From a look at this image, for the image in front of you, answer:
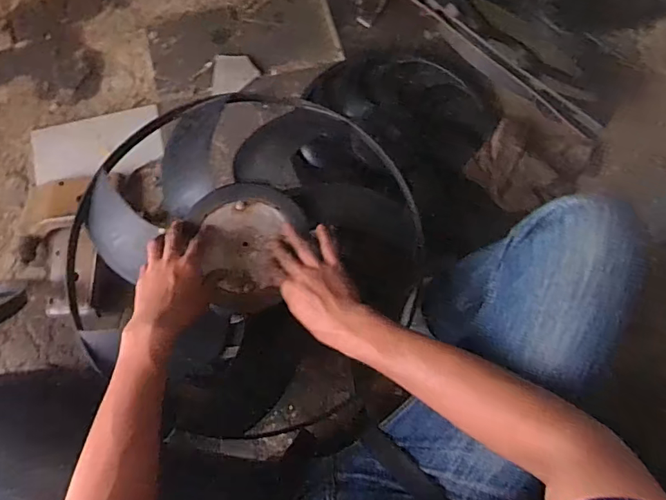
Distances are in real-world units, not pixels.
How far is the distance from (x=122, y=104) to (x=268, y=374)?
0.723 metres

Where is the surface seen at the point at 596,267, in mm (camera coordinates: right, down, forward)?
(235, 15, 437)

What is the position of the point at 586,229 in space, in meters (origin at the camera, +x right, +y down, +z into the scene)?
(0.231, -0.019, 0.445)

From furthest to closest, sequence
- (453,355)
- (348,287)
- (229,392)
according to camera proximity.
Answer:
(229,392), (348,287), (453,355)

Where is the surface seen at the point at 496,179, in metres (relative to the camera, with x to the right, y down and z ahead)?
(0.302, -0.130, 0.904)

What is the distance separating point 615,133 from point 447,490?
35.85 inches

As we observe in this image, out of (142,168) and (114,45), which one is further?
(114,45)

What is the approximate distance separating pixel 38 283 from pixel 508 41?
3.417 ft

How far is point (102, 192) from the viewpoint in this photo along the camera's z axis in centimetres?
65.7

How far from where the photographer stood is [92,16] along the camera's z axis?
1.112m

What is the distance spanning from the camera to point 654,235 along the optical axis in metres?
0.893

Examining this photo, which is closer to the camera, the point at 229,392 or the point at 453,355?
the point at 453,355

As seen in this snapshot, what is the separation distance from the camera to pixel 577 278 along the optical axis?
444 mm

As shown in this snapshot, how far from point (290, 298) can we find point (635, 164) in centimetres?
80.7

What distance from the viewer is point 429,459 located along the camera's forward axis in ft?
1.612

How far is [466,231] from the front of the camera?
3.009ft

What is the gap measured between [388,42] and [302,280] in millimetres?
686

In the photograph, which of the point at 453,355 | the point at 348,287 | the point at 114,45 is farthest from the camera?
the point at 114,45

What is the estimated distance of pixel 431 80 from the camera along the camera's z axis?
97.2 centimetres

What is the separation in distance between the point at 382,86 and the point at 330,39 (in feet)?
0.524

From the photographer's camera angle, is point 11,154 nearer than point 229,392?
No

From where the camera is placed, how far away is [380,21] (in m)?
1.032

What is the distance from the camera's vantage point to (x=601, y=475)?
337 millimetres
